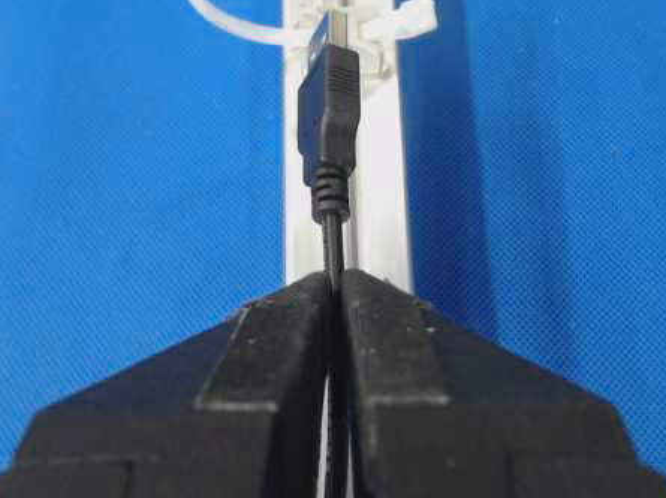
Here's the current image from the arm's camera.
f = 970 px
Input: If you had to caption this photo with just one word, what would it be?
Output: Cable
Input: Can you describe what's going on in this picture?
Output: A pair of dark gripper jaws is closed around a thin black cable with a USB-style plug on its end. Behind the plug is a pale, light-coloured bar with a white tie-like strip near the top. Everything is seen against a bright blue textured background.
Input: Is the spot at (500,389) more remote from the camera than the spot at (81,93)?
Output: no
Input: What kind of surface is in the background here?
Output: It's a bright blue surface with a fine, fabric-like texture.
Input: Which is at a greater distance from the camera, the spot at (105,105) or the metal-tipped plug at (331,108)? Reply in plain English.
Output: The spot at (105,105), I'd say.
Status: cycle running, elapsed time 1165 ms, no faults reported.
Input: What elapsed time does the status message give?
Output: The elapsed time given is 1165 ms.
